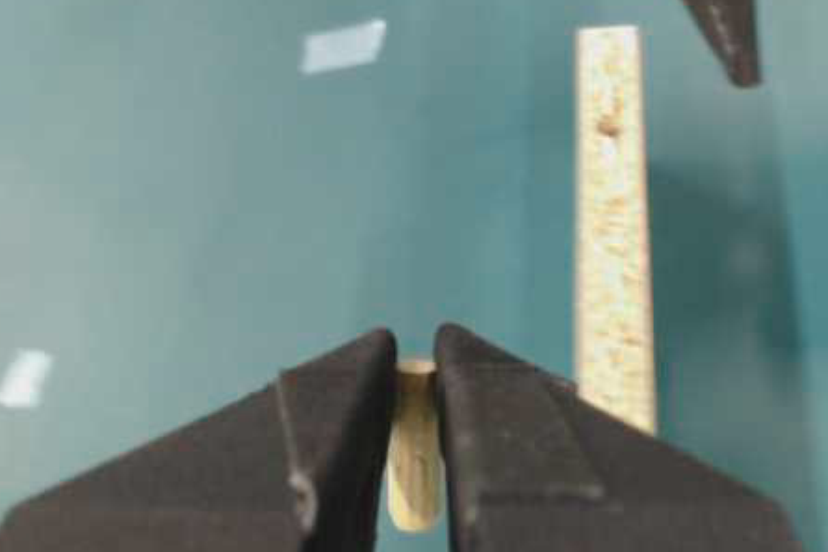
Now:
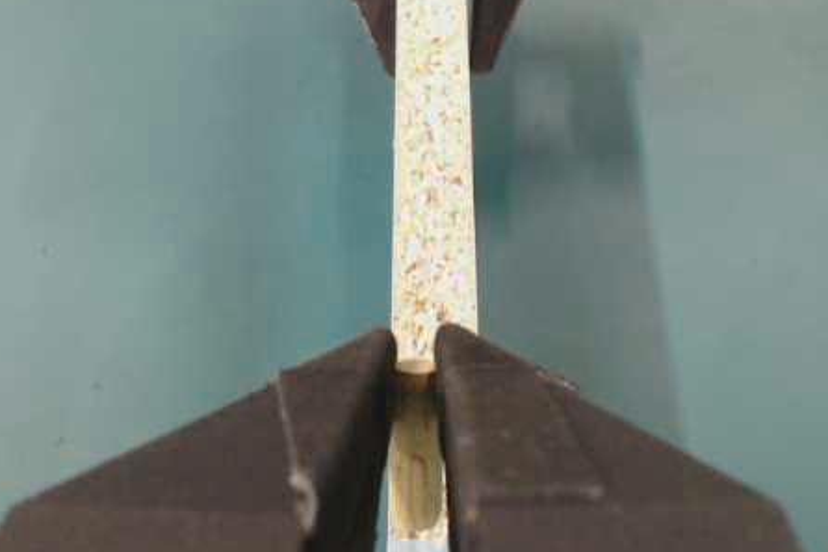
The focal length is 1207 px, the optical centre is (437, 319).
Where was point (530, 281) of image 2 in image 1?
[707, 406]
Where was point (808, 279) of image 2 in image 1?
out of view
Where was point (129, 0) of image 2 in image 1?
[338, 108]
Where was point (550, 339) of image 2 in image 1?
[725, 465]
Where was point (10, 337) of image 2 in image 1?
hidden
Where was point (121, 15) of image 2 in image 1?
[332, 124]
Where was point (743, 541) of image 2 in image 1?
on the gripper
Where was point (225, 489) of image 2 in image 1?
on the gripper
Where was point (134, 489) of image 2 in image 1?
on the gripper
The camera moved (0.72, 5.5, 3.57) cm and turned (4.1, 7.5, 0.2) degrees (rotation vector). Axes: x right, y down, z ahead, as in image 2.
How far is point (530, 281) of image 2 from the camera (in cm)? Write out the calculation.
Match in image 1: (707, 406)
Lens distortion: small
With the camera's turn undone = (707, 406) rotated by (-4.1, -7.5, -0.2) degrees = (547, 490)
Shift in y = 490 - 281 = 209 px
Pixels from centre = 490 - 319 = 171 px
Depth = (focal length · move down - pixels from centre · move ahead) / shift = (1207 · 5.5 - 171 · 3.57) / 209 = (6638.5 - 610.47) / 209 = 6028.03 / 209 = 28.8 cm
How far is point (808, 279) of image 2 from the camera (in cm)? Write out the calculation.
Match in image 1: out of view, so can't triangulate
Depth ≈ 28.4 cm
